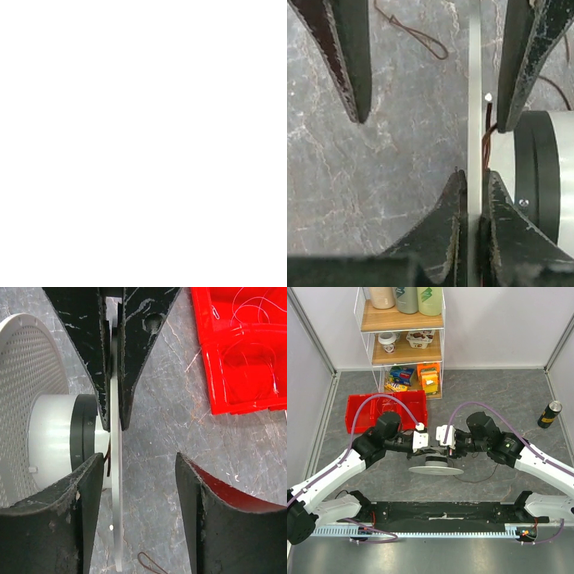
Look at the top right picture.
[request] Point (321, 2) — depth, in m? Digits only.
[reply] 0.105
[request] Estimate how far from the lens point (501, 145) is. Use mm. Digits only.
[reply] 168
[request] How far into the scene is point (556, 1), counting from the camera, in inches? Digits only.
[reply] 3.9
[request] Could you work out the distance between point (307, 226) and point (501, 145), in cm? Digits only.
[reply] 26.3
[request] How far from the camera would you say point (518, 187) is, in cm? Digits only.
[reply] 15.9
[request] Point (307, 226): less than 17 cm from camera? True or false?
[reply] false
